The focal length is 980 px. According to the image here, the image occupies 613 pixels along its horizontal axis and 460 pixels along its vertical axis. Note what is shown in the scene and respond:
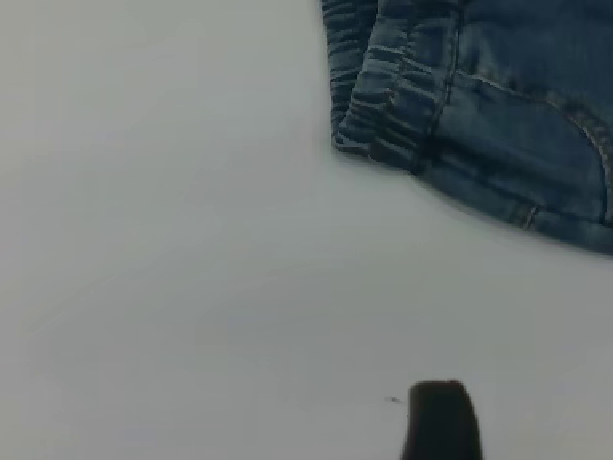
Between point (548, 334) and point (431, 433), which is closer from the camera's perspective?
point (431, 433)

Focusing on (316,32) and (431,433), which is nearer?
(431,433)

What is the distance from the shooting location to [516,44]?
448 mm

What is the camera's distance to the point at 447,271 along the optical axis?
1.405 feet

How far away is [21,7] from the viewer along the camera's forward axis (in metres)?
0.503

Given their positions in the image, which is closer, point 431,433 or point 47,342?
point 431,433

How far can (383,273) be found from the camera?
0.431m

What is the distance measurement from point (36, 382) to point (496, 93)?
0.779 ft

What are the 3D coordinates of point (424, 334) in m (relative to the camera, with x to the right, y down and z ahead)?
(0.050, 0.044, 0.414)

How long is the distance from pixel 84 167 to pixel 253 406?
0.145 meters

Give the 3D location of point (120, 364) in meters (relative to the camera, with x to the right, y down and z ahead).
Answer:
(-0.079, 0.057, 0.420)

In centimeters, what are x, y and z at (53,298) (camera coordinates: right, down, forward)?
(-11.1, 3.0, 43.8)

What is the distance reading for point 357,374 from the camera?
1.336 feet

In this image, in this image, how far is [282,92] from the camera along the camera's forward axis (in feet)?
1.562

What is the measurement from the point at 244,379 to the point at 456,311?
0.311 feet

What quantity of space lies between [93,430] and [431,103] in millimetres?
203

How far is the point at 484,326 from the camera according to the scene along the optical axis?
0.413 m

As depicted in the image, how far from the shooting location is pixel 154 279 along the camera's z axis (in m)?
0.438

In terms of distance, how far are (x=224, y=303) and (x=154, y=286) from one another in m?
0.033

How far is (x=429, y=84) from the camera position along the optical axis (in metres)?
0.443

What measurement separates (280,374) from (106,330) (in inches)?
3.13
